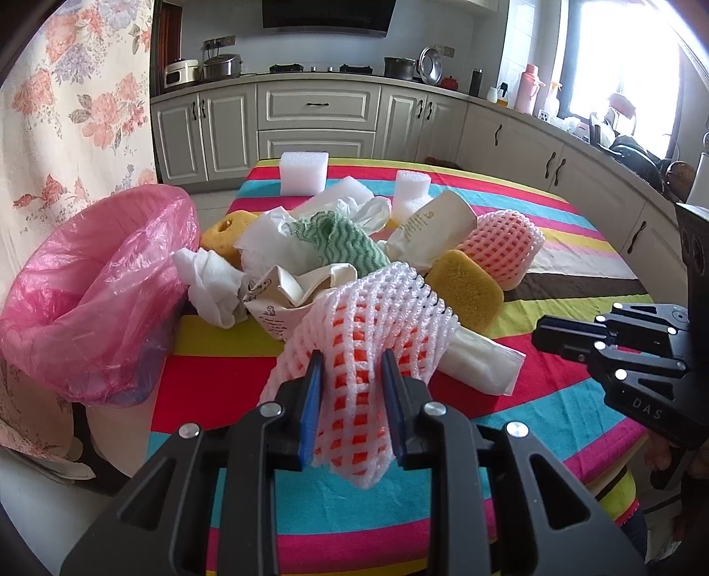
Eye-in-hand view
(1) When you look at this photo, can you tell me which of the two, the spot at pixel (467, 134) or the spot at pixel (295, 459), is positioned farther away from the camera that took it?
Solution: The spot at pixel (467, 134).
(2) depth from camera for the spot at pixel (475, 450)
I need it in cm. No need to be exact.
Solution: 6 centimetres.
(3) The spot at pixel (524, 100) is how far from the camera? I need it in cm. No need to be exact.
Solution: 116 centimetres.
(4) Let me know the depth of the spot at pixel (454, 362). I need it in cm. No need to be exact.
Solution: 19 centimetres.
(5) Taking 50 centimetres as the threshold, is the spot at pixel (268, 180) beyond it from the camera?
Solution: No.
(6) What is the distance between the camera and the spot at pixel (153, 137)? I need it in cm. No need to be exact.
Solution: 127 centimetres.
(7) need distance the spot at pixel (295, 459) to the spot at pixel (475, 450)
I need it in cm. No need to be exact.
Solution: 5 centimetres.
